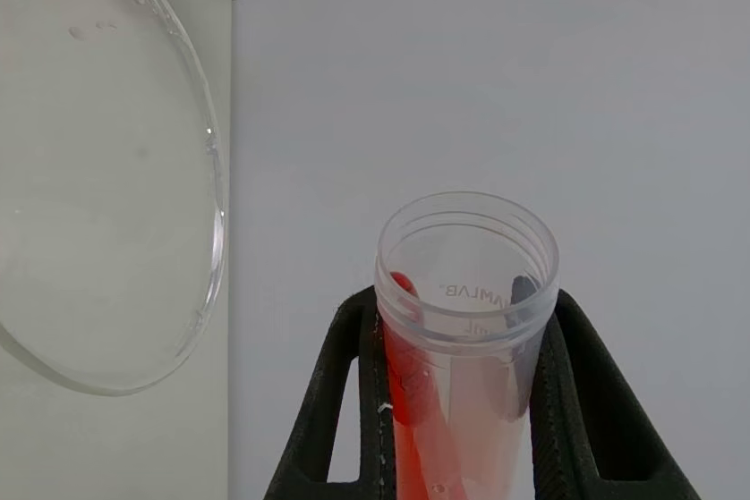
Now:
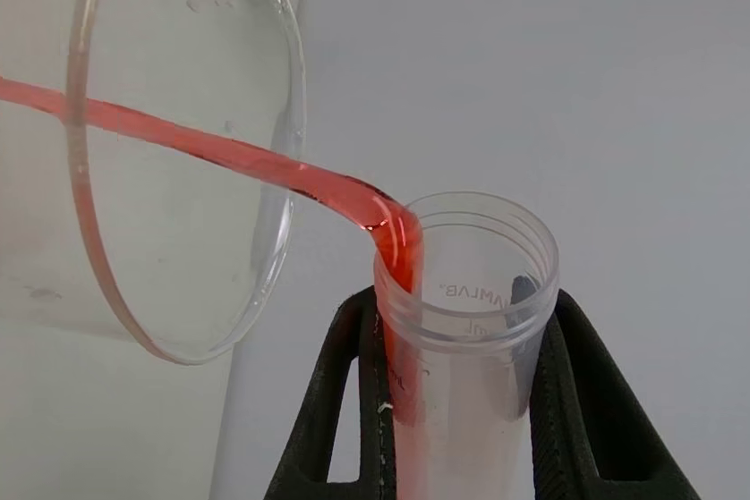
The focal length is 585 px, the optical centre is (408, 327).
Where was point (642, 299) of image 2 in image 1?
[624, 266]
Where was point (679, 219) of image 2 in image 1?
[646, 180]
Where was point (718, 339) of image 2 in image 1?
[709, 292]
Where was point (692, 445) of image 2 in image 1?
[704, 405]
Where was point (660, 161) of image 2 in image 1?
[615, 127]
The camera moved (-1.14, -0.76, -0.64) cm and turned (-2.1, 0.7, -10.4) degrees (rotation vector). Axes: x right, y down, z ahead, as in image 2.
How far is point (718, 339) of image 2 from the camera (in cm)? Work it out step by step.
Same point in image 1: (709, 292)
Lens distortion: small
Without the rotation = (709, 292) rotated by (2.1, -0.7, 10.4) degrees = (704, 325)
Parallax in x = 704 − 718 = -14 px
Pixels from centre = 704 − 408 = 296 px
Depth = (focal length × move right − pixels from centre × move ahead) ÷ parallax = (585 × (-1.14) − 296 × (-0.64)) ÷ (-14) = (-666.9 − (-189.44)) ÷ (-14) = -477.46 ÷ (-14) = 34.1 cm
